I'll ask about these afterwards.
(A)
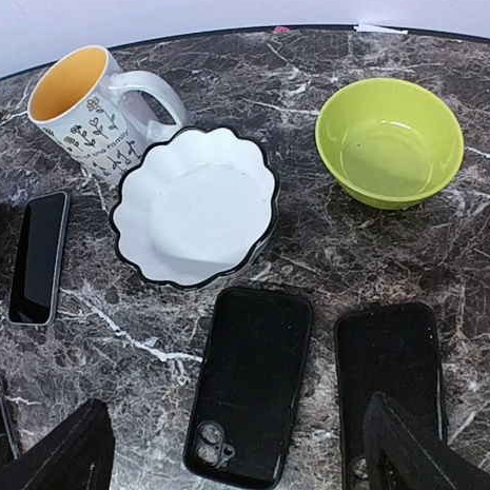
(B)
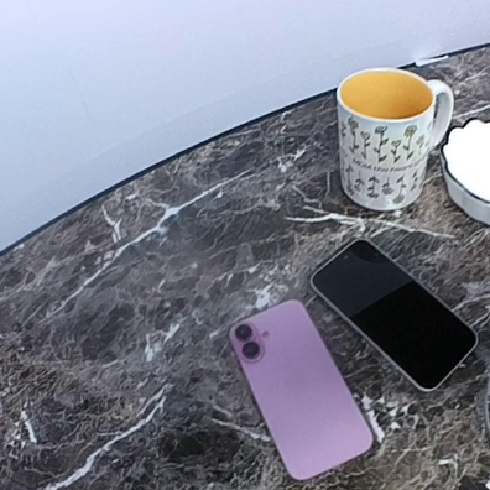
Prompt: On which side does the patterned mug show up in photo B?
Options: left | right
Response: right

